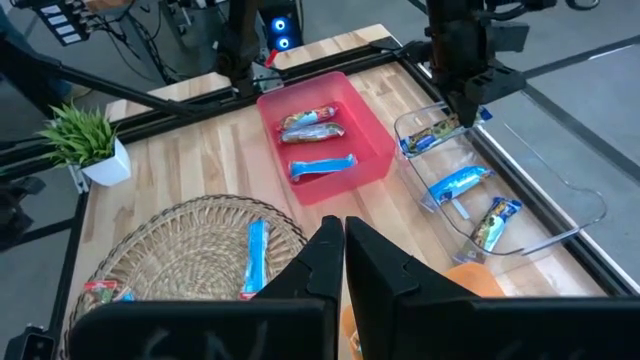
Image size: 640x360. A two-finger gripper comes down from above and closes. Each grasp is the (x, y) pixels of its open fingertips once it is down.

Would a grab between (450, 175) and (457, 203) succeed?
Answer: Yes

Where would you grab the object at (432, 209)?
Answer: [[447, 171], [454, 211]]

